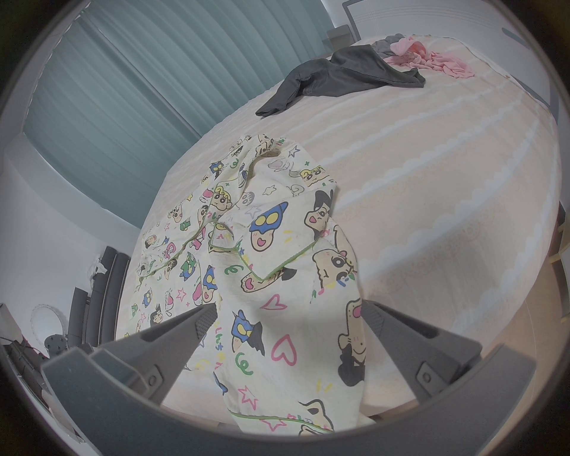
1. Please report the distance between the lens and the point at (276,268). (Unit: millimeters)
140
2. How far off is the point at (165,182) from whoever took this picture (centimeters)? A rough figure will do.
87
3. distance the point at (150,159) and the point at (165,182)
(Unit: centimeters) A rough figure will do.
84
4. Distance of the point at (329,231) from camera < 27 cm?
yes
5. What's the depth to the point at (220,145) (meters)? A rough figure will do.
0.55
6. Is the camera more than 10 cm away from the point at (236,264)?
yes
